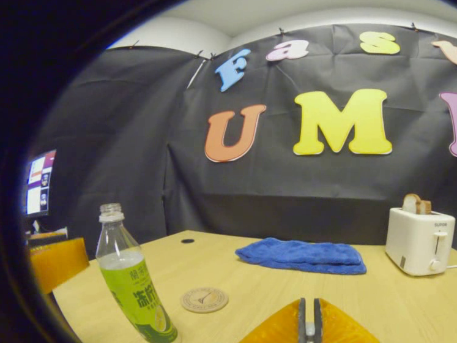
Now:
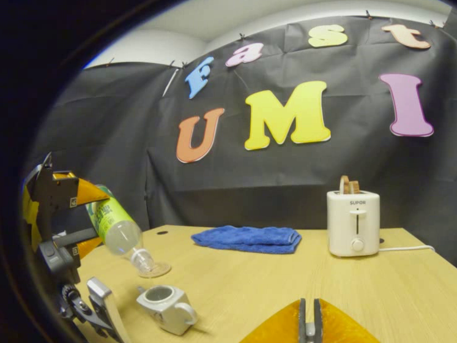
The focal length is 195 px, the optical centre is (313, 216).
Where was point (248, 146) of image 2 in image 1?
[297, 150]
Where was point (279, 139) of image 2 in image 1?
[335, 147]
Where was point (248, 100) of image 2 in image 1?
[297, 100]
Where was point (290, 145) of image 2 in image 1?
[347, 154]
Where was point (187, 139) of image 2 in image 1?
[219, 135]
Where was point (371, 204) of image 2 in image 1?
[449, 226]
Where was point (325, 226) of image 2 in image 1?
[382, 243]
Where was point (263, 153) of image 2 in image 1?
[315, 160]
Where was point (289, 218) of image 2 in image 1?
[340, 233]
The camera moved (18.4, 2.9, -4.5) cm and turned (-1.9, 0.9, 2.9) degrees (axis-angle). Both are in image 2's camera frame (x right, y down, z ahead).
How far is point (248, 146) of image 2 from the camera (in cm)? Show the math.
Same point in image 1: (297, 150)
Lens distortion: too large to triangulate
Estimated depth ~ 72.0 cm
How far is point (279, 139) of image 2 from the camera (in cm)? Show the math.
Same point in image 1: (335, 147)
Lens distortion: too large to triangulate
Estimated depth ~ 68.4 cm
